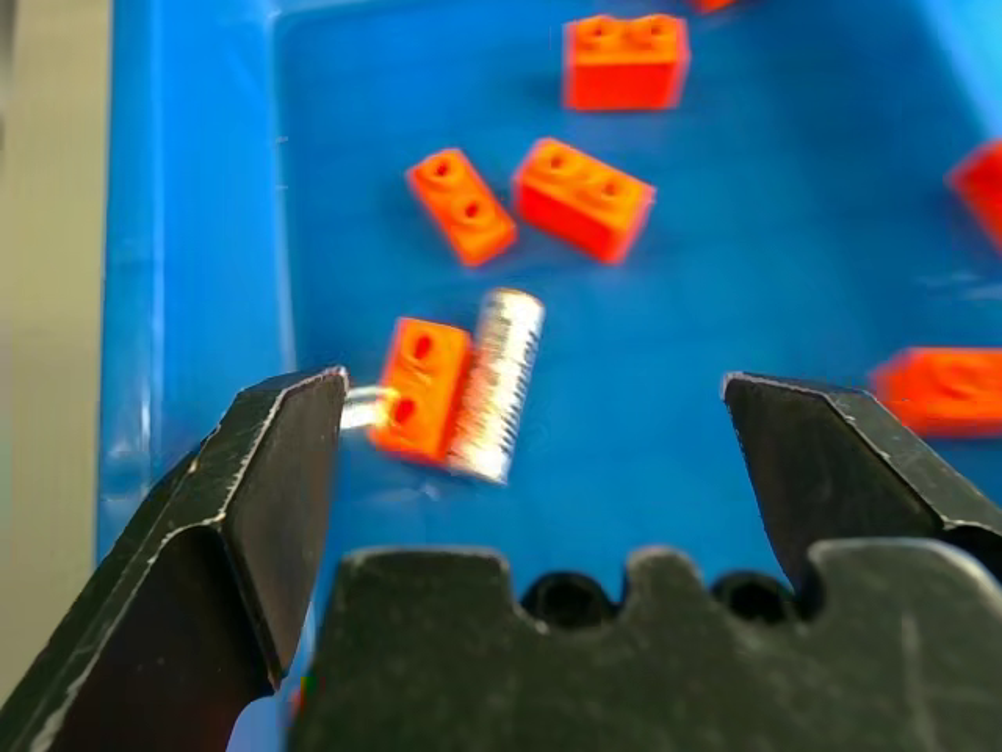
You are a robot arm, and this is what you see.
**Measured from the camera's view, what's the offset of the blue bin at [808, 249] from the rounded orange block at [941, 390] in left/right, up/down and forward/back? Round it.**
1 centimetre left, 4 centimetres up, 3 centimetres forward

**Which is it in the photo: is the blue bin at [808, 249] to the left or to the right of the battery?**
right

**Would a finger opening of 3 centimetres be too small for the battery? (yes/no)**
no

